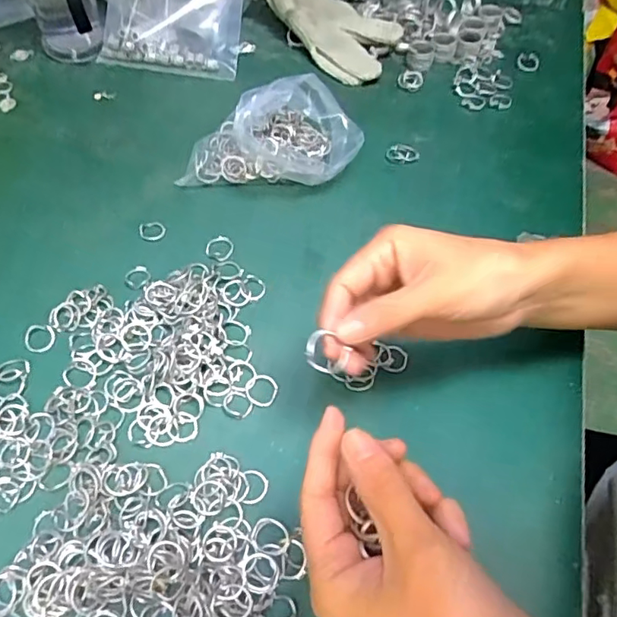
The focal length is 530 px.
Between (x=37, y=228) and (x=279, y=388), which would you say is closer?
(x=279, y=388)

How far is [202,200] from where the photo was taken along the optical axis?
46.5cm

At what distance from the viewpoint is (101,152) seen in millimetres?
494

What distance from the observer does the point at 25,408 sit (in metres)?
0.336

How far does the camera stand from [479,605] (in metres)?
0.167

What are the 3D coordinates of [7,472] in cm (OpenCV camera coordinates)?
(-18.5, 10.2, 31.2)

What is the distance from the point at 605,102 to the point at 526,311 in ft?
5.151

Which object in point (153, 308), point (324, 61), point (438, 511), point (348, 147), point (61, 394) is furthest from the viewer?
point (324, 61)

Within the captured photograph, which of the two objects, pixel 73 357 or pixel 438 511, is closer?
pixel 438 511

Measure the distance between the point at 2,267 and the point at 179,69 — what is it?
0.937ft

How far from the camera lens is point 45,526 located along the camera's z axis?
0.294m

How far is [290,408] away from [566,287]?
0.593ft

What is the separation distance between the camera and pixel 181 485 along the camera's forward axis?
0.312m

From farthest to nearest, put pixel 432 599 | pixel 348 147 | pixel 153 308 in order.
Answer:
pixel 348 147, pixel 153 308, pixel 432 599

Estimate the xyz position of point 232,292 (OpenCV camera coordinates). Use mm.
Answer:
(-58, -9, 401)

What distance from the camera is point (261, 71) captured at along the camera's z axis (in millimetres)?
586

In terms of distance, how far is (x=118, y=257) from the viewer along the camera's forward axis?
42.3cm

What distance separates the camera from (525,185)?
47.7 cm

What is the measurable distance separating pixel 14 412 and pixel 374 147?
1.216ft

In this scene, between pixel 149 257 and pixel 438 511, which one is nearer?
pixel 438 511

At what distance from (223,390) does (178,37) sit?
0.415m

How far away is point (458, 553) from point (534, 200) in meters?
0.370

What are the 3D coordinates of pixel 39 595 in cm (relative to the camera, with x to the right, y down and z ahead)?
(-14.6, 15.6, 26.8)
